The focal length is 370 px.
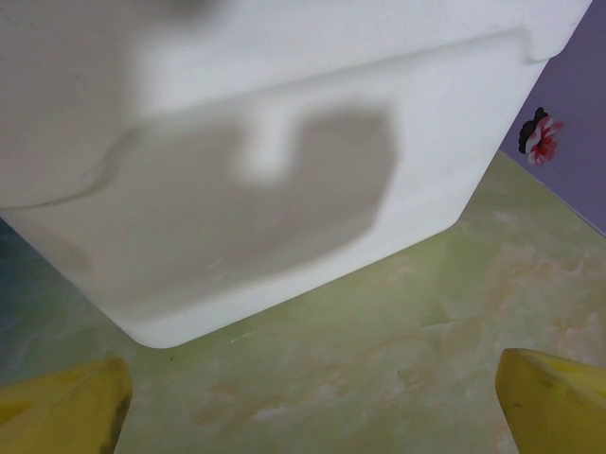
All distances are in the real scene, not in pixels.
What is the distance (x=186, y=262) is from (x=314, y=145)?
59mm

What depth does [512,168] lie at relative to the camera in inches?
9.94

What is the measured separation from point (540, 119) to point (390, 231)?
22.3 centimetres

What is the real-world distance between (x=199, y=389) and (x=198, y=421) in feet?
0.042

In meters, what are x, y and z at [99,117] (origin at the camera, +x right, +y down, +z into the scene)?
(-0.042, -0.022, 0.074)

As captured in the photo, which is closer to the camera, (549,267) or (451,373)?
(451,373)

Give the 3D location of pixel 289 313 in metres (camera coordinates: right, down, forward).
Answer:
(-0.008, 0.042, 0.179)

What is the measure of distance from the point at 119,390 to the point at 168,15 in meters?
0.084

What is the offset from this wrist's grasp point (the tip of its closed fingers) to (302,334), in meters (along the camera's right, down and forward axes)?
(-0.003, 0.013, 0.079)

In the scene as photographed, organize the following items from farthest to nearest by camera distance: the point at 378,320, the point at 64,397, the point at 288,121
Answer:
1. the point at 378,320
2. the point at 288,121
3. the point at 64,397

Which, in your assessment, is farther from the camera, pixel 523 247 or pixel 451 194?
pixel 523 247

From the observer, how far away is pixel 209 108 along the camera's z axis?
0.084 meters

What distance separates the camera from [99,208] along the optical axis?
0.093 meters

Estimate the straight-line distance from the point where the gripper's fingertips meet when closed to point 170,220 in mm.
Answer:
57

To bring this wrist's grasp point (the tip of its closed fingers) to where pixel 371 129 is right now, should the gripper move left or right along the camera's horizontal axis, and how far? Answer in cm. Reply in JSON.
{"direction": "right", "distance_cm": 1.9}

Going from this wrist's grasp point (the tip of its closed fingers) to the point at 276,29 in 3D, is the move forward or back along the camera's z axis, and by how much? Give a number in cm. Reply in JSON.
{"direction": "back", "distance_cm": 1.8}

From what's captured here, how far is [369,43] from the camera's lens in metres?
0.088

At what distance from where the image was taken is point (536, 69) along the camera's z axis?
13.1 cm

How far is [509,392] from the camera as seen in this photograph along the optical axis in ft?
0.289

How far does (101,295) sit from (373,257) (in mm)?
123

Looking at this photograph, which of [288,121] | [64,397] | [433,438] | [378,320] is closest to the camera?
[64,397]

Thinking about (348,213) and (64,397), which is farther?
(348,213)

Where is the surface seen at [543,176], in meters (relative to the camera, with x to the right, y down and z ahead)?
(0.205, -0.044, 0.315)

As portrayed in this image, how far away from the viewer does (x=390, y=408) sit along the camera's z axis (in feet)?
0.491

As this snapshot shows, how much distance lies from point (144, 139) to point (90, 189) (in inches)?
0.74

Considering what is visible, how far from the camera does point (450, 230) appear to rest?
215 mm

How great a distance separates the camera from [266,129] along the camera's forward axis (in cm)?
9.6
